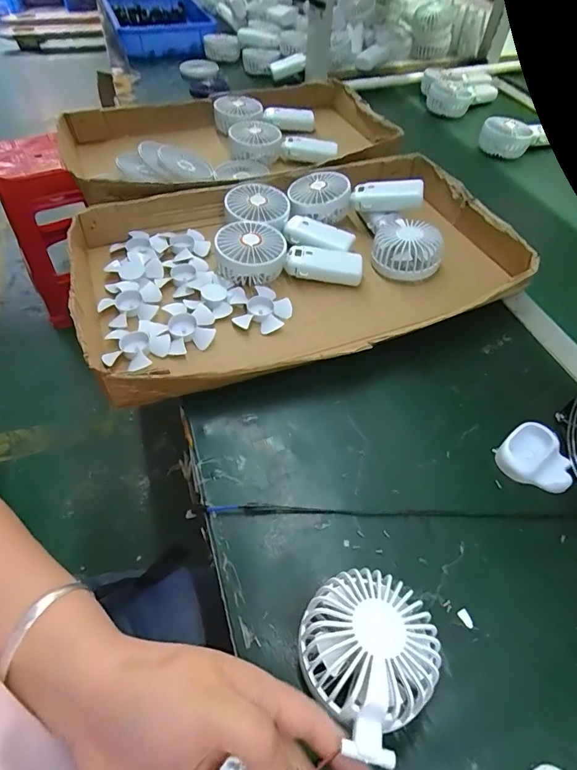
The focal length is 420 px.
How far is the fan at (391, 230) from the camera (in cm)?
55.2
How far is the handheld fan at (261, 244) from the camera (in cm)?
52.7
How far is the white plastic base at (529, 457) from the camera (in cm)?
38.3
